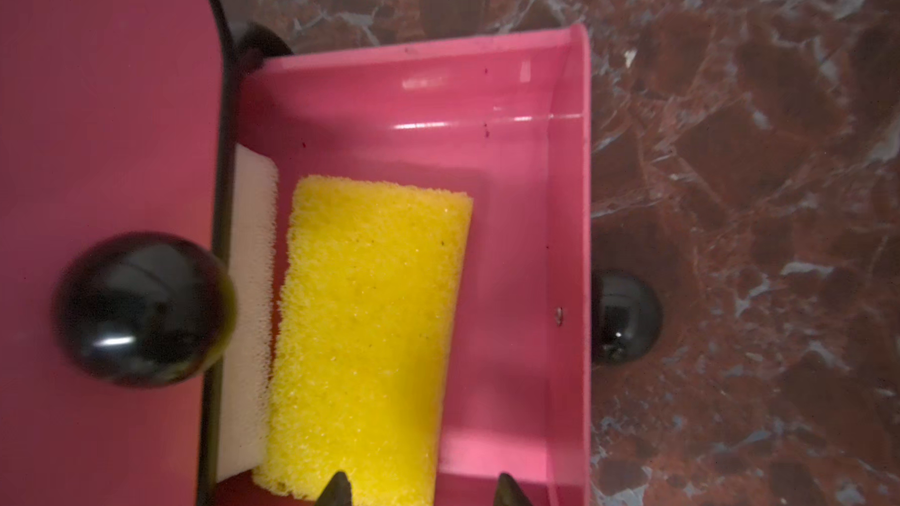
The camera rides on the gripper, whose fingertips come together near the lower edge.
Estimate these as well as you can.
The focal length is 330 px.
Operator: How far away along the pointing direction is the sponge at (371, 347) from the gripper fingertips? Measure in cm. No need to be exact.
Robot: about 4 centimeters
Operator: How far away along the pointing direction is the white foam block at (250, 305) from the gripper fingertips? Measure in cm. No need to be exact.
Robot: about 4 centimeters
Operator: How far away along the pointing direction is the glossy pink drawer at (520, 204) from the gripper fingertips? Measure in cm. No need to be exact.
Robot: about 8 centimeters
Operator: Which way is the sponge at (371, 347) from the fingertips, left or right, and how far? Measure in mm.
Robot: left 19 millimeters
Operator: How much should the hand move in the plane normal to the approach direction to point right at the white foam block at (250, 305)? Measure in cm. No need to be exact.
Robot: left 6 centimeters and up 3 centimeters
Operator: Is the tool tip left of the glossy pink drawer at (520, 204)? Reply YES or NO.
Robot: YES
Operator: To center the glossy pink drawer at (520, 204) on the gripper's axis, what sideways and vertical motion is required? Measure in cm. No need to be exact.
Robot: right 4 centimeters and up 6 centimeters
